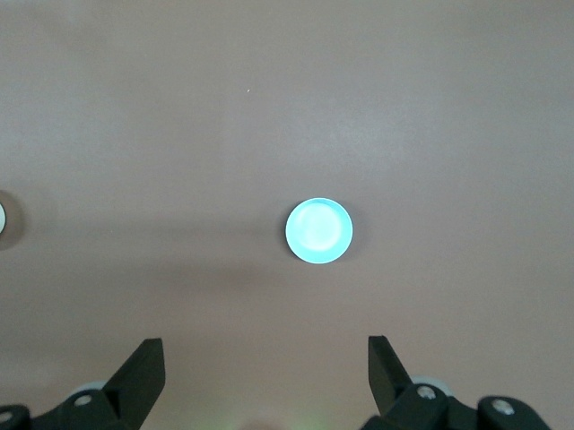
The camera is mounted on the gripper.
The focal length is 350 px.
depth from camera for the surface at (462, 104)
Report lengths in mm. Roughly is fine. approximately 630 mm
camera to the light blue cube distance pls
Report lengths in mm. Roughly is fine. light blue cube not visible
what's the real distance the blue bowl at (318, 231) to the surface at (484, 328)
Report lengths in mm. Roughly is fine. approximately 391 mm
